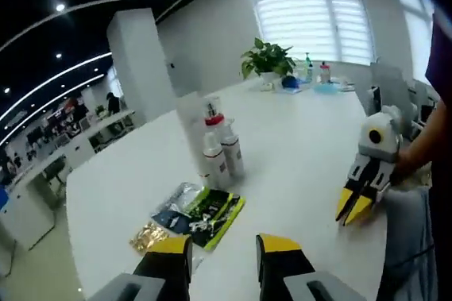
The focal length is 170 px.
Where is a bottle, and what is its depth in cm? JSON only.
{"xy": [213, 152], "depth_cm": 29.4}
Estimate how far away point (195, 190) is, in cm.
34.5
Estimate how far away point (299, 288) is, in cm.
4.9
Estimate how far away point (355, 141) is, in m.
0.358
